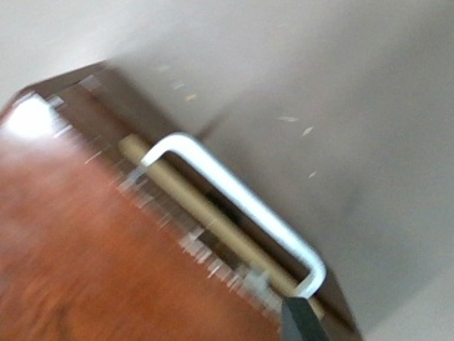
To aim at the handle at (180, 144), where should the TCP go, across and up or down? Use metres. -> The move is 0.017 m right and 0.032 m up.
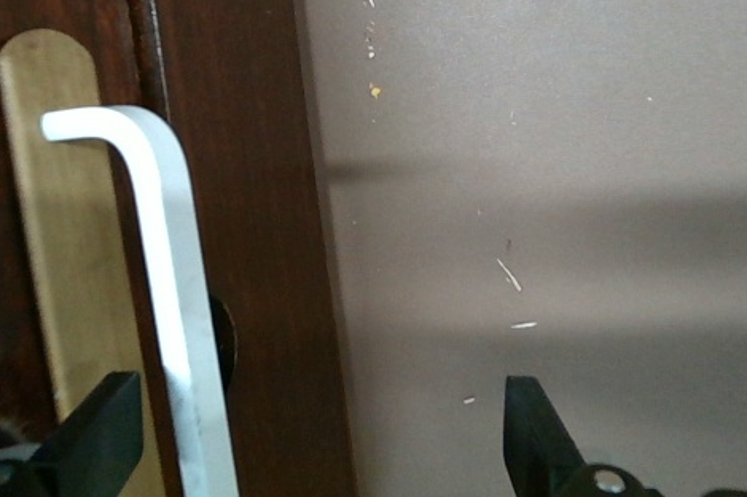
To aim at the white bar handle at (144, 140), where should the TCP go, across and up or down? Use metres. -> The move is 0.040 m left and 0.068 m up.
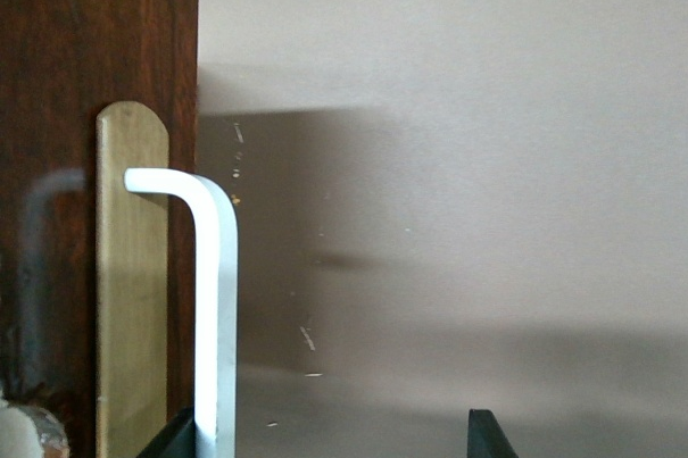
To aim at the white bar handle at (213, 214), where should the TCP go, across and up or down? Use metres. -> The move is 0.034 m left and 0.076 m up.
